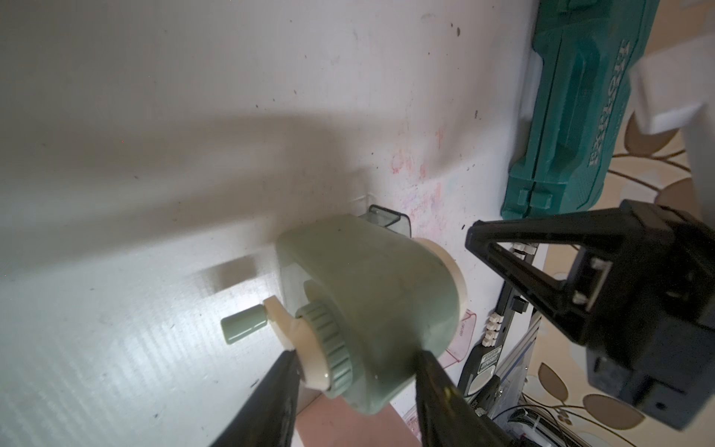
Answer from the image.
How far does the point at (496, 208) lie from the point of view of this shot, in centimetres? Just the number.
29.4
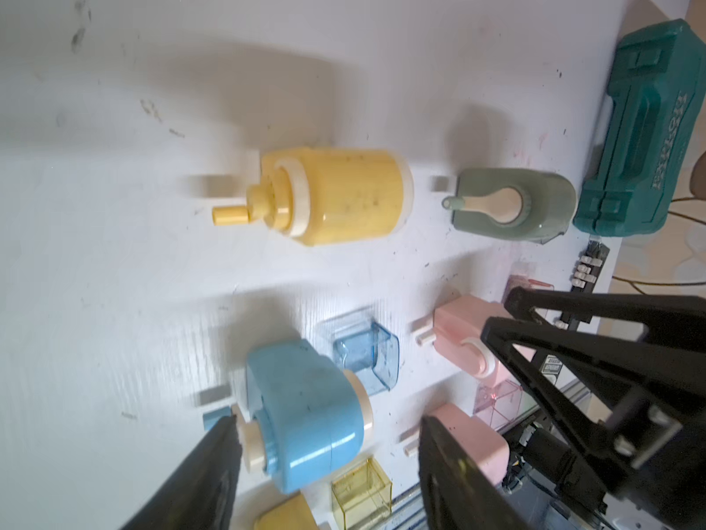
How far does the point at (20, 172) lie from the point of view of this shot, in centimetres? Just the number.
12.9
